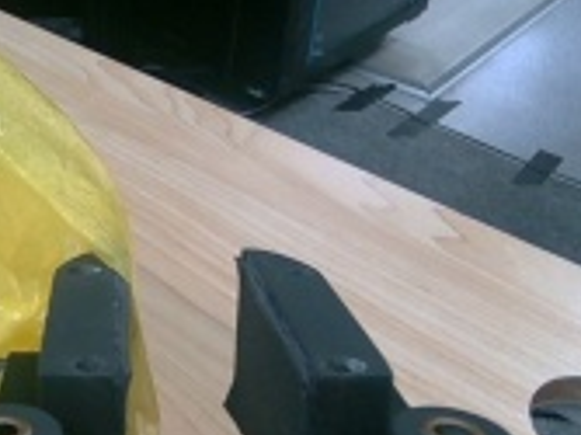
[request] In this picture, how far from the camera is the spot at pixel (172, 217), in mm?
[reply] 371 millimeters
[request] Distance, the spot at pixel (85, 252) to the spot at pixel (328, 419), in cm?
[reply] 5.5 centimeters
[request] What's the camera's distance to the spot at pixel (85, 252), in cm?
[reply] 11.4 centimeters
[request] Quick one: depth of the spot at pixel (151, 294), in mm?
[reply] 328 millimeters
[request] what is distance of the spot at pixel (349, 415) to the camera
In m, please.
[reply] 0.075 meters
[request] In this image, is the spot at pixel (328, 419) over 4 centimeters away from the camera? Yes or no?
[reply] Yes
